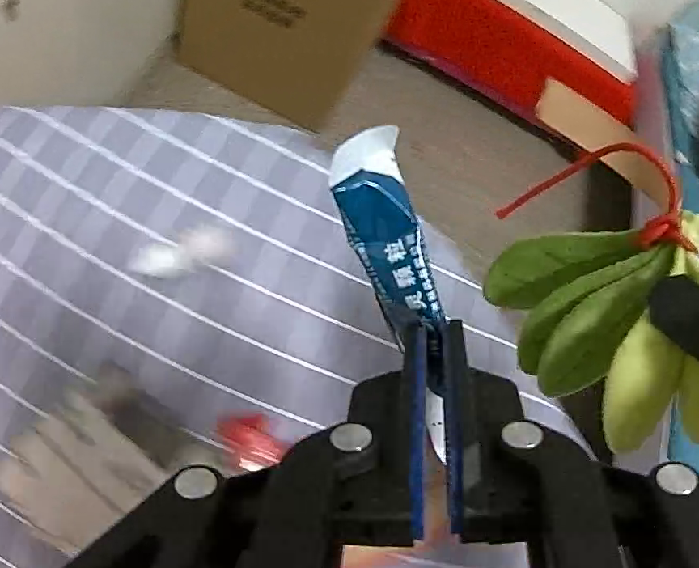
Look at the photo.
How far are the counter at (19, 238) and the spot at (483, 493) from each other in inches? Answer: 12.4 inches
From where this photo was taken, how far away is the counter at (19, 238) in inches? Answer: 10.7 inches
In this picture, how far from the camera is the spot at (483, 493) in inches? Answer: 2.8 inches
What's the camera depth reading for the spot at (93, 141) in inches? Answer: 12.1 inches
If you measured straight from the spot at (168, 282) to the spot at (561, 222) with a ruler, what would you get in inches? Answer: 51.6 inches
